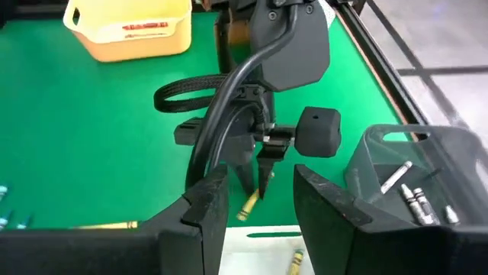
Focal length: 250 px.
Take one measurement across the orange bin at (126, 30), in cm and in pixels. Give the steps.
Real size: about 18.0 cm
Edge pixels: (72, 30), (190, 30)
Size in the image = 190 - 72 = 118 px
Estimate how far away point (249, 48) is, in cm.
17.3
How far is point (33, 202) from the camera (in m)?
0.304
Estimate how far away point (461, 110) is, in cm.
149.0
